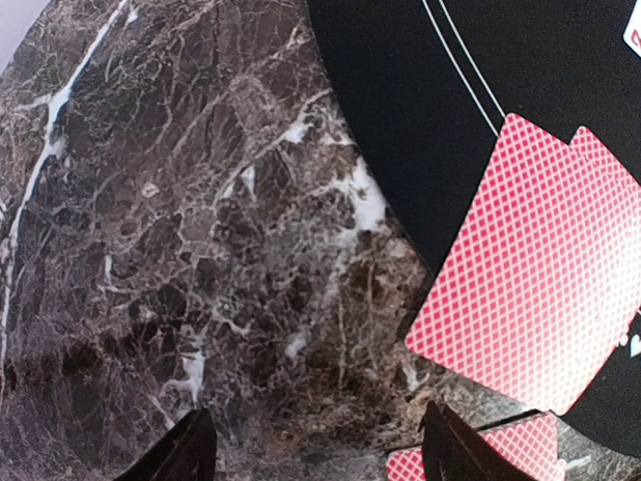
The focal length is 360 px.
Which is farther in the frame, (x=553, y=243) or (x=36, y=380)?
(x=36, y=380)

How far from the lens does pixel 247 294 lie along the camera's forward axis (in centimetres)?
11.9

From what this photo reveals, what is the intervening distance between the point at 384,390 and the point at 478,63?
12.0cm

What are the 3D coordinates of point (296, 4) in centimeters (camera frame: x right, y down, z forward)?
(-0.9, -9.5, 12.2)

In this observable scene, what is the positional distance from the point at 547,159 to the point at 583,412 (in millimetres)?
95

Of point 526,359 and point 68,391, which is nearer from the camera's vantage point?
point 526,359

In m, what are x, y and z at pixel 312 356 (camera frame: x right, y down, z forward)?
(-0.002, 0.039, 0.115)

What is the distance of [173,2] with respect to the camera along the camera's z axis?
131 millimetres

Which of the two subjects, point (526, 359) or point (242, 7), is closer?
point (526, 359)

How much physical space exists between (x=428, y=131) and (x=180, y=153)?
0.296ft

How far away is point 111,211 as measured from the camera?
12.9cm

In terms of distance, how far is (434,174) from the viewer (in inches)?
4.36

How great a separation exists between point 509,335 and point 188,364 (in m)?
0.114

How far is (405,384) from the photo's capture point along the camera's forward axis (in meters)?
0.111

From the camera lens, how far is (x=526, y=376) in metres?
0.102

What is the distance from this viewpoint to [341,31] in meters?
0.117

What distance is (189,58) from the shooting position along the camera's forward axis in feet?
0.418

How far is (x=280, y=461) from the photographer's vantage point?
0.115 meters

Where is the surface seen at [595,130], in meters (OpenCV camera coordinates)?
(0.104, -0.041, 0.102)

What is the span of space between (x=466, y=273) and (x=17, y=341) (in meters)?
0.214
